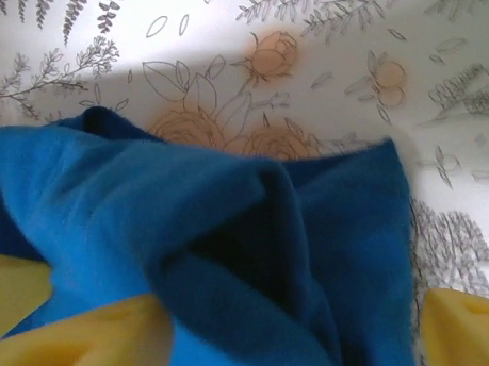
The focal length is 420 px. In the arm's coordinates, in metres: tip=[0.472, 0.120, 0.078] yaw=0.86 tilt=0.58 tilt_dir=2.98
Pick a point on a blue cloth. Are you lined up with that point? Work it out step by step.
Blue cloth: at (333, 280)
Where the gripper would land: (331, 276)
Error right in the image ≈ 0.000 m
Error up in the image ≈ -0.001 m
Image right, in the arm's axes = (cos(yaw), sin(yaw)) = (cos(0.86), sin(0.86)) = (0.652, 0.758)
Image up, in the arm's axes = (-sin(yaw), cos(yaw)) = (-0.758, 0.652)
Move = error right · image right + error up · image up = 0.000 · (0.652, 0.758) + (-0.001) · (-0.758, 0.652) = (0.001, -0.001) m
Goal = tip + move = (0.472, 0.120) + (0.001, -0.001) = (0.473, 0.119) m
Distance to move = √(0.001² + (-0.001)²) = 0.001 m
Lined up (within 0.02 m)? 0.001 < 0.02, so yes
